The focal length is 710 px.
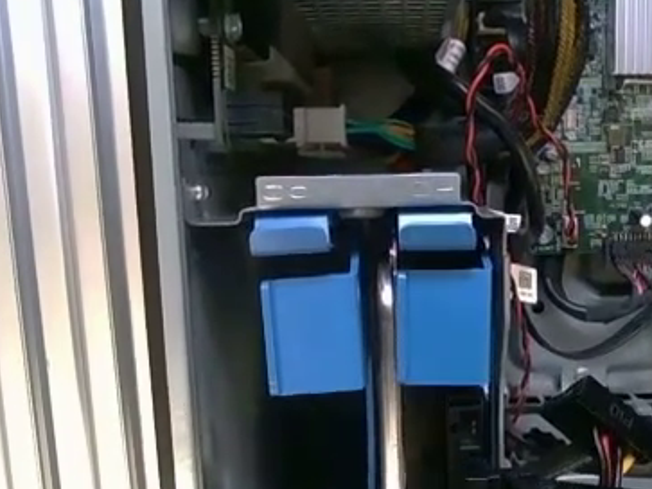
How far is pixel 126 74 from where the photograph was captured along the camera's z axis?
0.145 m

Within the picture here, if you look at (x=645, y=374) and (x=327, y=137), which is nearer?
(x=327, y=137)

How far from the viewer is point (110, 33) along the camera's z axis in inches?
12.38

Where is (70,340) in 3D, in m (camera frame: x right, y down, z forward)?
(-0.110, 0.042, 0.325)

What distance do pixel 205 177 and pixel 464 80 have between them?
147 mm

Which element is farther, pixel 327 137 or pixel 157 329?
pixel 327 137

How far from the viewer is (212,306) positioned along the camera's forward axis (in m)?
0.165

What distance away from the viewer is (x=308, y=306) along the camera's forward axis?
0.516 feet

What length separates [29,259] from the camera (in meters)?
0.324

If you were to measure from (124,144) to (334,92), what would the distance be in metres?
0.096

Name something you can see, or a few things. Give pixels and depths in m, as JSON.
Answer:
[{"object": "disk", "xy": [388, 435], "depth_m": 0.166}]

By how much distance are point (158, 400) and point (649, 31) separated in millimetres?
231

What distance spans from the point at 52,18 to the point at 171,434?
226 millimetres

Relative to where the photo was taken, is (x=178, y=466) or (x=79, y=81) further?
(x=79, y=81)

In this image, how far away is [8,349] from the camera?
1.077ft

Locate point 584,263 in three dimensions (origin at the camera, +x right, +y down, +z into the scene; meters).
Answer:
(0.110, 0.008, 0.292)

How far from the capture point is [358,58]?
0.931ft

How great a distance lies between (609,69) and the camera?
0.276 meters
